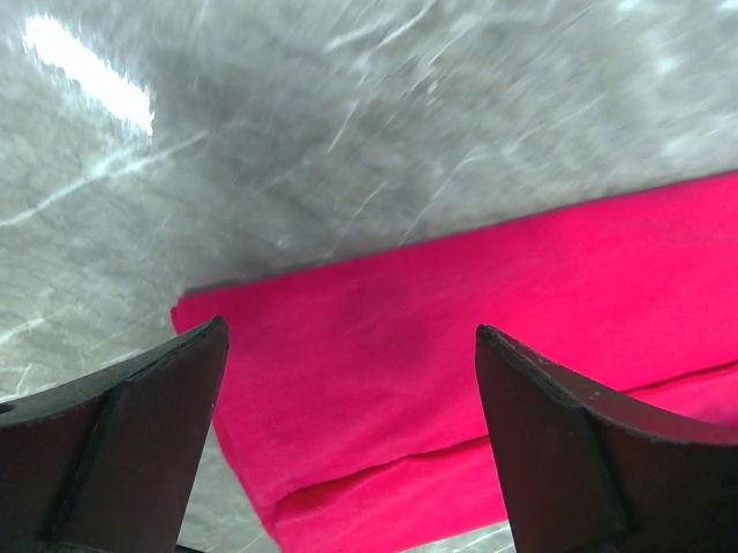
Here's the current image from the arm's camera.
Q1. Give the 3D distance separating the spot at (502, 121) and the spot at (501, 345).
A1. 9.4 centimetres

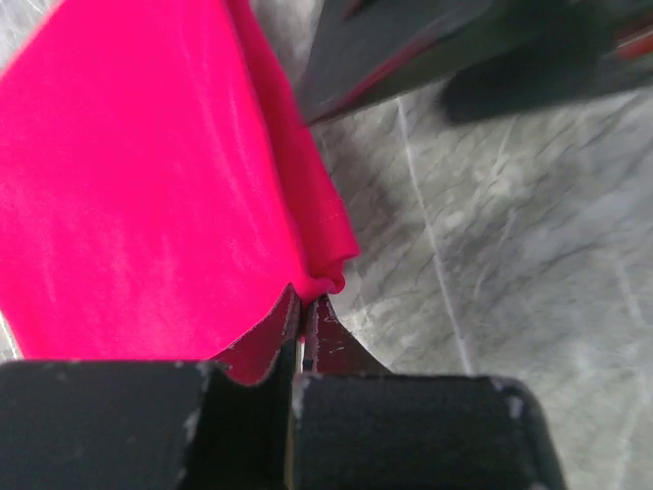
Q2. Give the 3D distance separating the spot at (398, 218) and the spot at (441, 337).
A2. 6.2 centimetres

